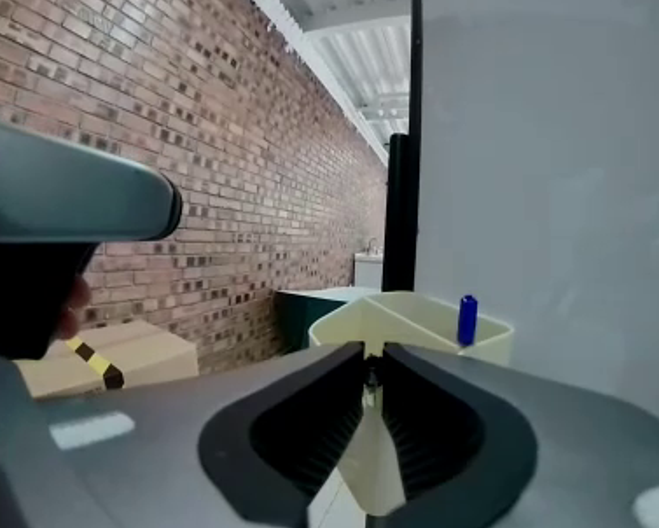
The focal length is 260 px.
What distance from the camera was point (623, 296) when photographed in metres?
0.100

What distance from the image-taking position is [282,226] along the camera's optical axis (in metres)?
1.918

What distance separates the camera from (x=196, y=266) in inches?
51.64

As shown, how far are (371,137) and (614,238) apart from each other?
3.835m

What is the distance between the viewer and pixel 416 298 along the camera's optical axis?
0.762 feet

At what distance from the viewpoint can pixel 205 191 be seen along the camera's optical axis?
128.4 centimetres

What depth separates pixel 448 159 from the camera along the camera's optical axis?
0.199m

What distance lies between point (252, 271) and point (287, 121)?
1.091m

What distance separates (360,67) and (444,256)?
303.4 cm

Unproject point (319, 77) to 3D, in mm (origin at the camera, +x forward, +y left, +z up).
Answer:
(2003, 153, 1634)

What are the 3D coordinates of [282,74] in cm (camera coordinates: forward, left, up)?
(160.0, 39.1, 132.3)

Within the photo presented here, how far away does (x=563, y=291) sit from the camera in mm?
131

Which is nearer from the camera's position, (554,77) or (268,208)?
(554,77)

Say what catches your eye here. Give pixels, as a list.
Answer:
- holder (409, 329)
- blue marker (465, 319)

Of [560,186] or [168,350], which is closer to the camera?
[560,186]

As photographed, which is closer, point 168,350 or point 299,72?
point 168,350

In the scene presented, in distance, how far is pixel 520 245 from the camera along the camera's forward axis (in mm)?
150

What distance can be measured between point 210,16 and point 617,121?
1698 millimetres
